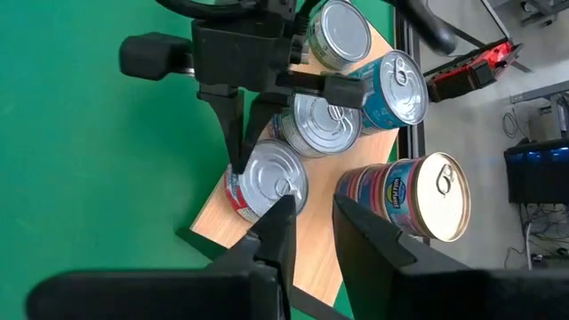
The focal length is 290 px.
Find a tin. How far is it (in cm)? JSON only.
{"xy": [273, 178], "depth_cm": 29.8}
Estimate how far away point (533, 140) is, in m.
2.718
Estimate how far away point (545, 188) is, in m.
2.227
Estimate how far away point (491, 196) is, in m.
2.275
